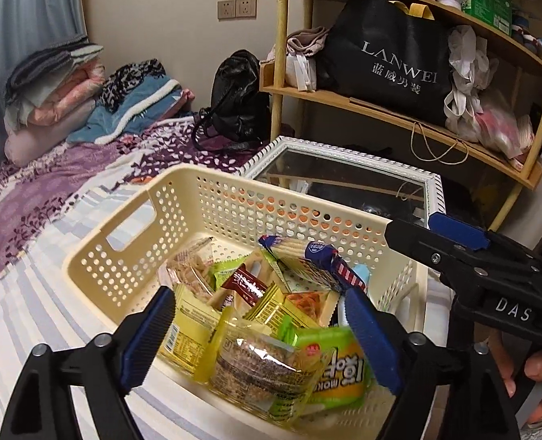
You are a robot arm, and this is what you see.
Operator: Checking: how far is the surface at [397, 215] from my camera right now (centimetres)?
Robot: Approximately 39.9 cm.
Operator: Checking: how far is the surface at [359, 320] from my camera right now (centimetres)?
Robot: Approximately 9.4 cm.
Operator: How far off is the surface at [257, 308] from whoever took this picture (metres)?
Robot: Approximately 0.162 m.
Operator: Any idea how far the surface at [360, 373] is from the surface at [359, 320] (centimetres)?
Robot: Approximately 7.7 cm.
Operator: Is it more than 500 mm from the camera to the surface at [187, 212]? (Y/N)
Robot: N.
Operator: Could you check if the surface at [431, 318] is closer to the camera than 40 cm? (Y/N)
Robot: Y.
